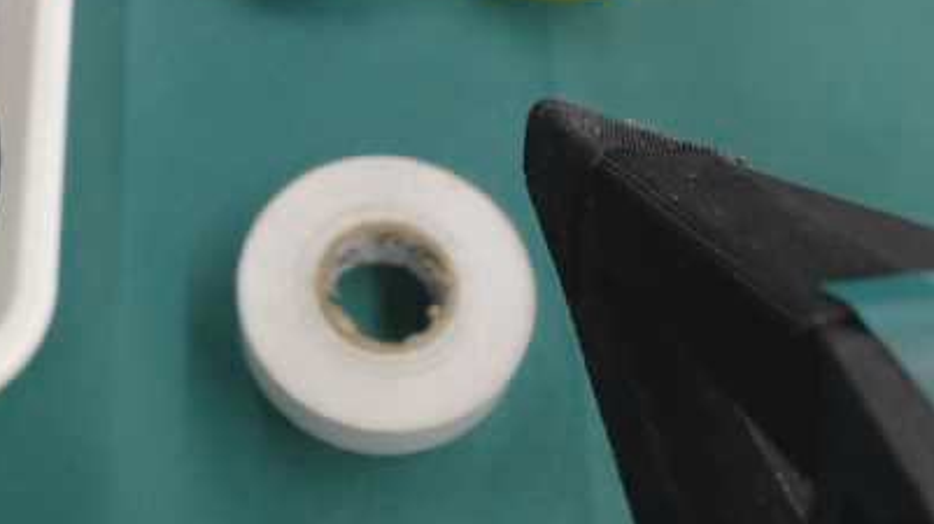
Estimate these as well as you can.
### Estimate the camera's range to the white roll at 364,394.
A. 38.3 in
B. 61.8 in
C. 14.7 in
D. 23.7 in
C. 14.7 in

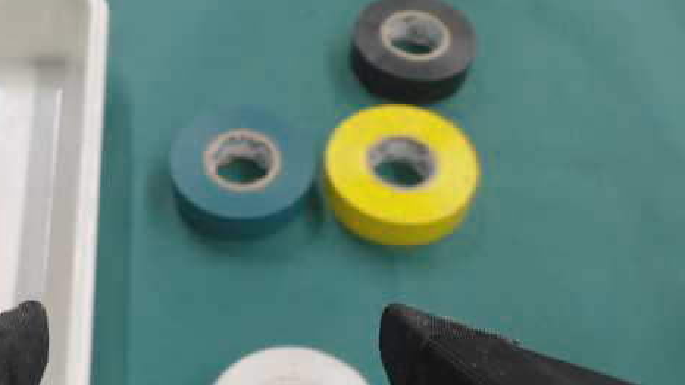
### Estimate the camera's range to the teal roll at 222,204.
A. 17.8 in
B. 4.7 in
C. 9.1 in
A. 17.8 in

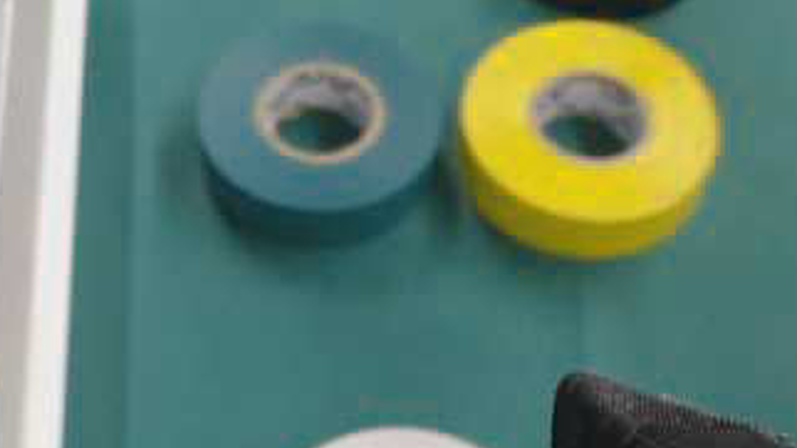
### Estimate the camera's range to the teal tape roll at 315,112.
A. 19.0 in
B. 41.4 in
A. 19.0 in

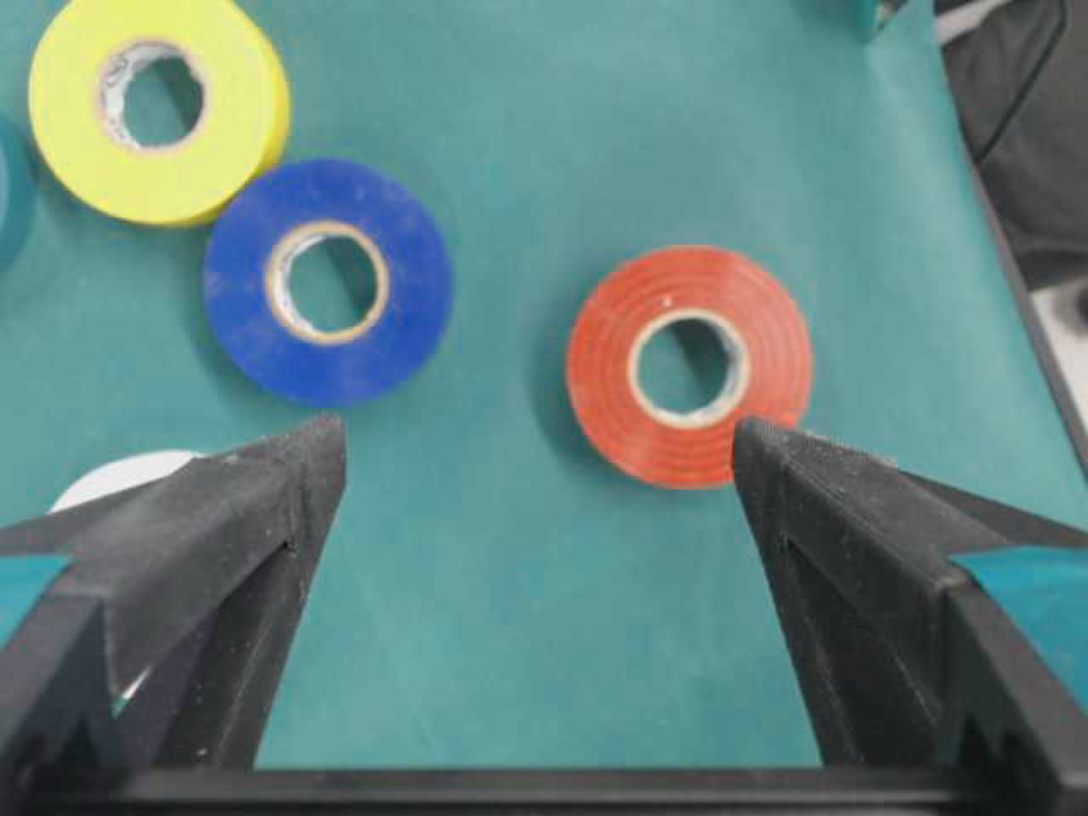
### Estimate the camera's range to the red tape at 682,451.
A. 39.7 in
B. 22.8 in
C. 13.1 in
C. 13.1 in

